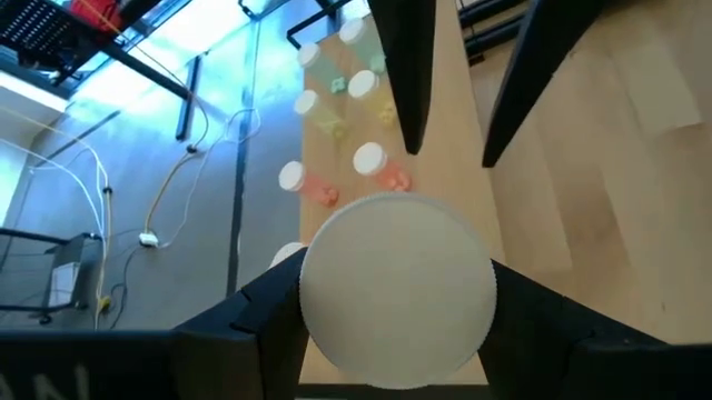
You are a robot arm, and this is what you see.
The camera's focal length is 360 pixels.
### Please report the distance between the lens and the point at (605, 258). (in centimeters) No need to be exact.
The camera is 35 centimeters from the point at (605, 258).

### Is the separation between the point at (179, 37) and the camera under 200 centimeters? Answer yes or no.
No

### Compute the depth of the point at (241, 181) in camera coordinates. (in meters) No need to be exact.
1.99 meters or so.

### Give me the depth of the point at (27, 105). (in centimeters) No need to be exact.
I'd estimate 351 centimeters.

